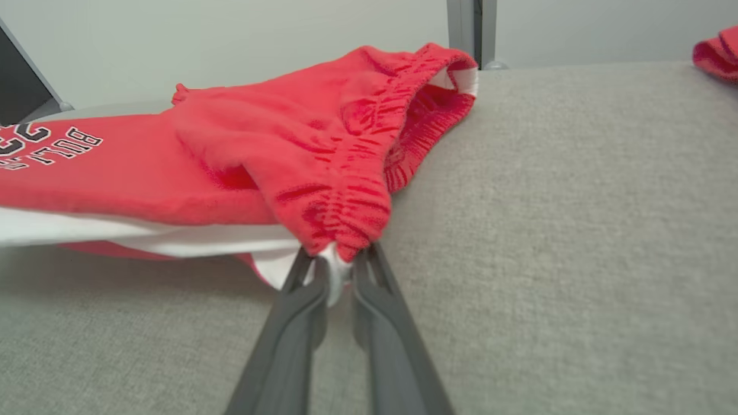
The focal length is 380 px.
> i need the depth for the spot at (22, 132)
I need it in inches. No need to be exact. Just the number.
8
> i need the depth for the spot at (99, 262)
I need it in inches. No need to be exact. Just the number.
7
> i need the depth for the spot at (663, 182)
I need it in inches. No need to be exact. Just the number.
6
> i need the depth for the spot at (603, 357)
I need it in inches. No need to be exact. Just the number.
5
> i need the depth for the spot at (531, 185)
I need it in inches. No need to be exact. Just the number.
7
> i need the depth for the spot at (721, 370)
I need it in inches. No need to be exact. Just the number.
4
